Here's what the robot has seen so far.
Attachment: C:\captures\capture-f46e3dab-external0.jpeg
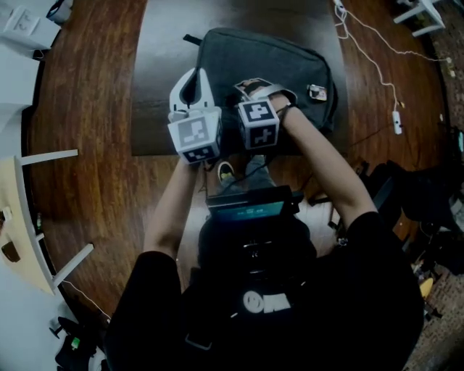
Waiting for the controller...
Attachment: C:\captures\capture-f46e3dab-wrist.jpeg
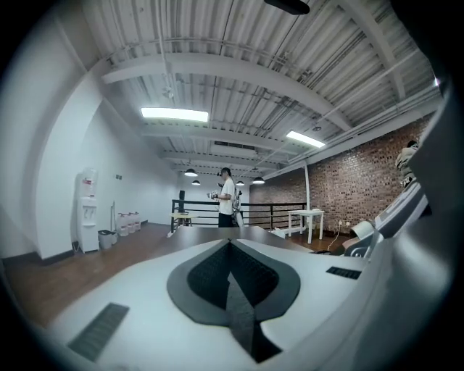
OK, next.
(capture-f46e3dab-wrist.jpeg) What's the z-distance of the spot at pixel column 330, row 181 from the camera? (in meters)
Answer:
2.86 m or so.
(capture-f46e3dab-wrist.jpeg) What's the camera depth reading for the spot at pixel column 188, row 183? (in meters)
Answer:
Roughly 5.73 m from the viewpoint.
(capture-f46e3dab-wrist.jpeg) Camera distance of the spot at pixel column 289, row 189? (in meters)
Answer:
That's 4.70 m.
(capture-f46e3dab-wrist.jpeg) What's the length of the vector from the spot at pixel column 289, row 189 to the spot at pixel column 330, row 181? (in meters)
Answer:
Estimated: 1.97 m.
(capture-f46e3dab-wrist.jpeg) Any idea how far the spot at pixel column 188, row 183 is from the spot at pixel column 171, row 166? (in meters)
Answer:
Around 1.31 m, point to point.
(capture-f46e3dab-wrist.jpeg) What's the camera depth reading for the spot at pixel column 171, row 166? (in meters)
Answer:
The camera is 5.34 m from the spot at pixel column 171, row 166.
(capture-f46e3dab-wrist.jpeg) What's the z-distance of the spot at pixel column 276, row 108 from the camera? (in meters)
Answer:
2.11 m, roughly.
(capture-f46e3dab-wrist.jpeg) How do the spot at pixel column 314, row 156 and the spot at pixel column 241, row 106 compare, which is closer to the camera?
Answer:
The spot at pixel column 241, row 106 sits closer.
